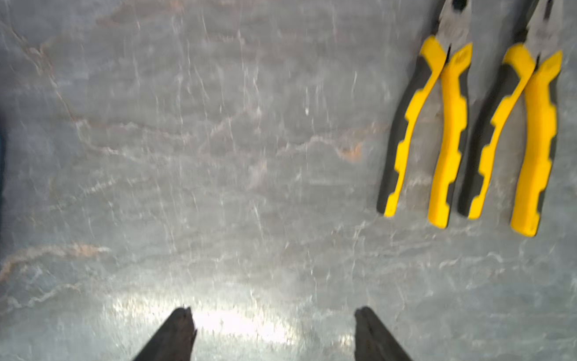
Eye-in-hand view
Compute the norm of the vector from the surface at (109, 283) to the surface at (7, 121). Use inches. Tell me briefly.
Approximately 6.2 in.
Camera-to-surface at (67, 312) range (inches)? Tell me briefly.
Approximately 10.1 in.
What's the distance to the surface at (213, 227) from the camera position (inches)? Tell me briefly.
Close to 9.7 in.
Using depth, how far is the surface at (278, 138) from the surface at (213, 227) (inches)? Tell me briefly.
Around 3.5 in, point to point.
